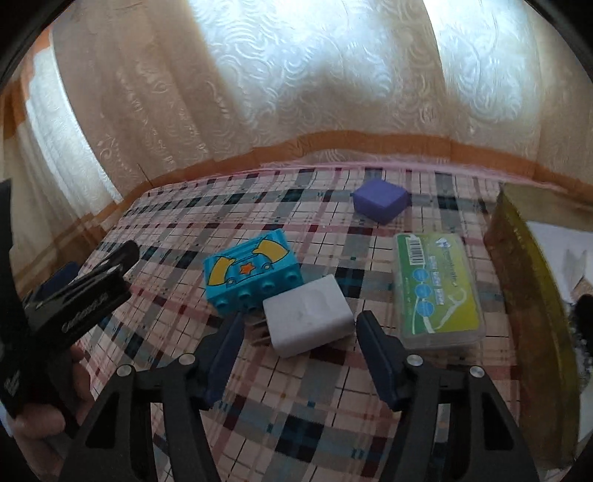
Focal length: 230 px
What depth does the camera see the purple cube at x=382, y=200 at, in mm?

around 181 millimetres

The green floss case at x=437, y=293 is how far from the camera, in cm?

around 10.5 centimetres

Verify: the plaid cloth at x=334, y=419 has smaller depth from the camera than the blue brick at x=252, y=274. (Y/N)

Y

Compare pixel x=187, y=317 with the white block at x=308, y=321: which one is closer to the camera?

the white block at x=308, y=321

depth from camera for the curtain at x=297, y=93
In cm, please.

around 24.7 centimetres

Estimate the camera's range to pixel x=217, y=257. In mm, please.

around 156 millimetres

